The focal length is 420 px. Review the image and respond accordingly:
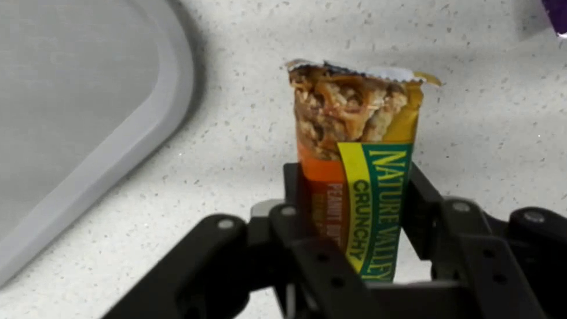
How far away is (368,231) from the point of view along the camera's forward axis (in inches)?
6.05

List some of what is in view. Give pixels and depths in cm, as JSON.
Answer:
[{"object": "Nature Valley Crunchy bar", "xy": [356, 114], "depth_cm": 13.3}]

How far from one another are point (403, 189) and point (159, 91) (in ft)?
0.477

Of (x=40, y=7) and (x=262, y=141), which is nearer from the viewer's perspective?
(x=40, y=7)

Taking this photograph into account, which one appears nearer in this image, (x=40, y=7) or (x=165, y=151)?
(x=40, y=7)

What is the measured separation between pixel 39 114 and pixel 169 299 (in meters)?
0.192

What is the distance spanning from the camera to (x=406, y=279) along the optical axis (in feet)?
1.122

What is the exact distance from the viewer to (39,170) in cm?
25.7

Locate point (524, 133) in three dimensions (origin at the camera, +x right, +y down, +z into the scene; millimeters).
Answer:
(151, -17, 269)

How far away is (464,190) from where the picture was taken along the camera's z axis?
0.963ft

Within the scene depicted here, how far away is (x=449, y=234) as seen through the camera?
112 mm

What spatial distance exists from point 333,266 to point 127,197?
0.711 feet

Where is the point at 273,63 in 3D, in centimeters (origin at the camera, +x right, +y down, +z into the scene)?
(-0.5, -5.3, 23.1)

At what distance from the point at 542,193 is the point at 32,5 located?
1.093 feet

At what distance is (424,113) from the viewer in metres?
0.255

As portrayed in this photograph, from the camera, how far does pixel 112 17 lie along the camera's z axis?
208mm

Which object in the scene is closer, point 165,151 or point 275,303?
point 165,151

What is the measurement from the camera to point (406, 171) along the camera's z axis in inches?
5.64
